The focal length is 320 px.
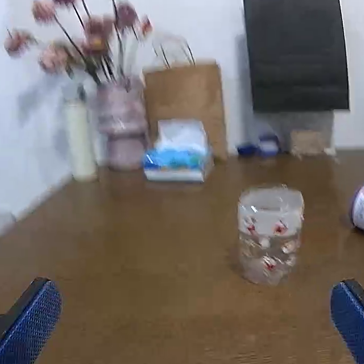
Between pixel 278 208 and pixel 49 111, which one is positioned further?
pixel 49 111

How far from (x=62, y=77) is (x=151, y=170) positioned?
1.496 feet

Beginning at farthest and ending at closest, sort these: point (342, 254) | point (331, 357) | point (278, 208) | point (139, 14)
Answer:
point (139, 14) → point (342, 254) → point (278, 208) → point (331, 357)

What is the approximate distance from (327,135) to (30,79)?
0.93m

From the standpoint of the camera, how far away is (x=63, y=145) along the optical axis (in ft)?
3.14

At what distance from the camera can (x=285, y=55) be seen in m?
0.71

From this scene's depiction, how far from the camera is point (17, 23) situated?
2.766 feet

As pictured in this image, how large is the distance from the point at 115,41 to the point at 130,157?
304 mm

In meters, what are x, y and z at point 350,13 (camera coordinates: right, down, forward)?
(0.489, -0.499, 0.751)

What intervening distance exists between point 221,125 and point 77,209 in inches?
17.26

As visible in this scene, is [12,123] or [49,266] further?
[12,123]

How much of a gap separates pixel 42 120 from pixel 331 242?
35.06 inches

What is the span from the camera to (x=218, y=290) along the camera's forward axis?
1.047 feet

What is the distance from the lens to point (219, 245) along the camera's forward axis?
0.41 meters

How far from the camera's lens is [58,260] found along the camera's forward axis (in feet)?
1.32

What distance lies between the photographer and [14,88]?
2.988 ft

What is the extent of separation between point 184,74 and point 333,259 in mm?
622

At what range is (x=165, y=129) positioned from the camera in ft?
2.44

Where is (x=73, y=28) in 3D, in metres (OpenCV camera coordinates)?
(-0.318, -0.447, 0.825)

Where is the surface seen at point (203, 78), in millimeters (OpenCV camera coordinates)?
(55, -271, 808)

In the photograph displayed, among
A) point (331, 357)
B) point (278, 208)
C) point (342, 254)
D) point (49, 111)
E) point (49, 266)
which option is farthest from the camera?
point (49, 111)

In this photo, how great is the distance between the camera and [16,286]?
1.120 ft

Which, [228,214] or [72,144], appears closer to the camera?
[228,214]
